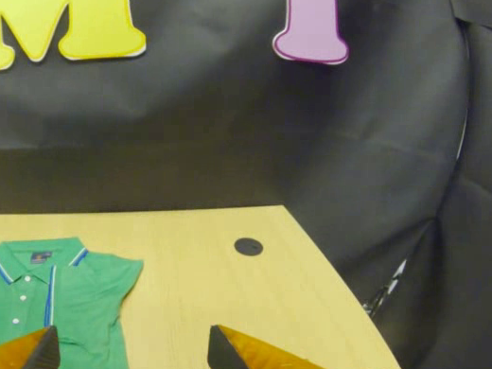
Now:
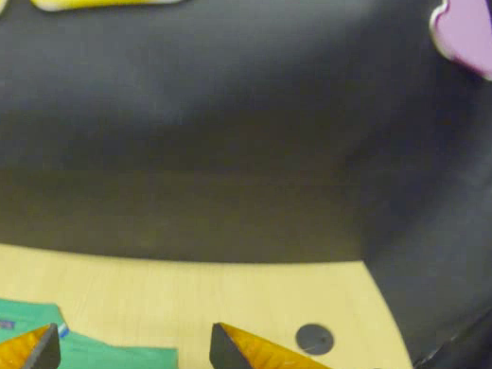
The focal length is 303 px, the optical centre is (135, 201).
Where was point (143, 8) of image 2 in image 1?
[120, 62]
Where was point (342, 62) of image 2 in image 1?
[222, 77]
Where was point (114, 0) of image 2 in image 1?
[106, 58]
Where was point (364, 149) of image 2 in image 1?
[249, 122]
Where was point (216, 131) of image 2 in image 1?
[161, 121]
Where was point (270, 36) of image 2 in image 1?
[182, 70]
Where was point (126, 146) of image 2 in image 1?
[115, 133]
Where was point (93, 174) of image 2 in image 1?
[97, 151]
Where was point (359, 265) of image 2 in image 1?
[280, 206]
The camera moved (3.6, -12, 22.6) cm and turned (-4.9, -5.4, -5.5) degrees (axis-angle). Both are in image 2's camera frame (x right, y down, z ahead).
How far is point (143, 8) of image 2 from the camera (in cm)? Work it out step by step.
Match in image 1: (120, 62)
Lens distortion: too large to triangulate
Depth by eye ≈ 19.1 cm
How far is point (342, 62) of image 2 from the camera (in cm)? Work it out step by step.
Match in image 1: (222, 77)
Lens distortion: too large to triangulate
Depth by eye ≈ 18.0 cm
